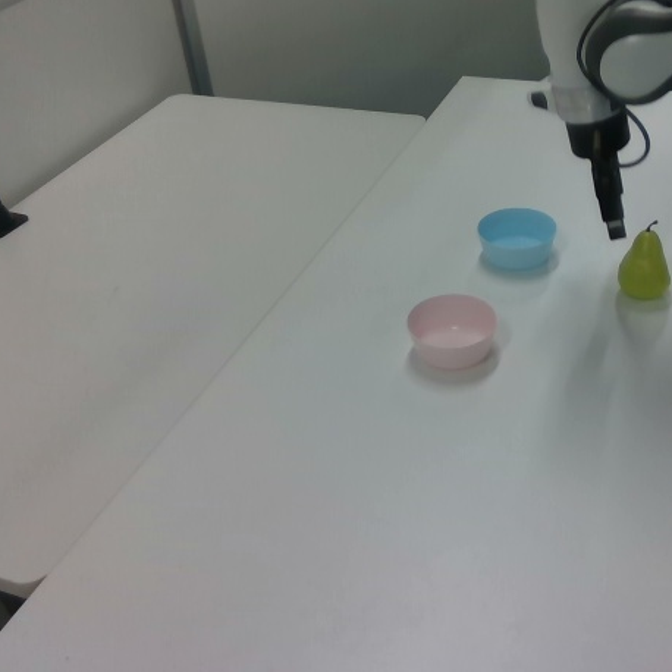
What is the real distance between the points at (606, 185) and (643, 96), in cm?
17.3
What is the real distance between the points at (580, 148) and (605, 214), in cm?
8.8
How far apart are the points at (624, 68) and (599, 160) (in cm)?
20.3
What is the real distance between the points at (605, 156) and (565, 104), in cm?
8.4
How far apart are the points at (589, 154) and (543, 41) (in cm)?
15.2
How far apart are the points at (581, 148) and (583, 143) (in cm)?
1.0
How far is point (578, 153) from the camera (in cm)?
111.9
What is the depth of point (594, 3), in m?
0.991
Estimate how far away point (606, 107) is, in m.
1.061
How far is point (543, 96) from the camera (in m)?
1.113
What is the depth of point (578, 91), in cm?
105.0
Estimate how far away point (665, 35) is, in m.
0.892
